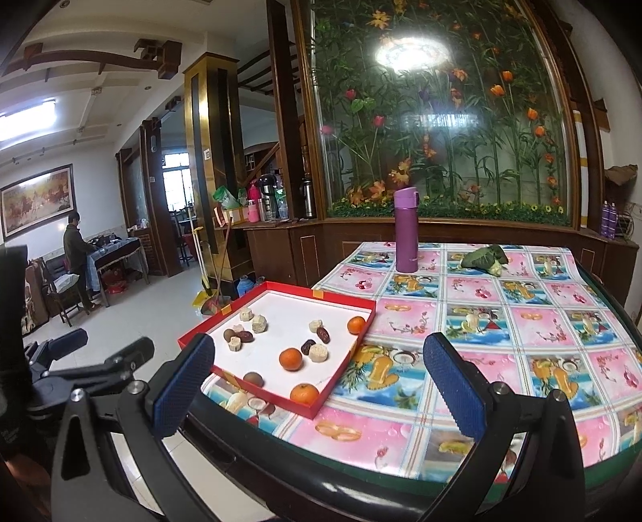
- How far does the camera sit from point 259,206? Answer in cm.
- 197.3 centimetres.
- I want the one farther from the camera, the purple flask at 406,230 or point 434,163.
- Point 434,163.
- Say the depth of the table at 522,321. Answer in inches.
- 13.4 inches.
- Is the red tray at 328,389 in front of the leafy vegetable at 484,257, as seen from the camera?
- Yes.
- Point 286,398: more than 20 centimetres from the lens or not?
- Yes.
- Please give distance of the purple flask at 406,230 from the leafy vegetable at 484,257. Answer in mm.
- 236 millimetres.
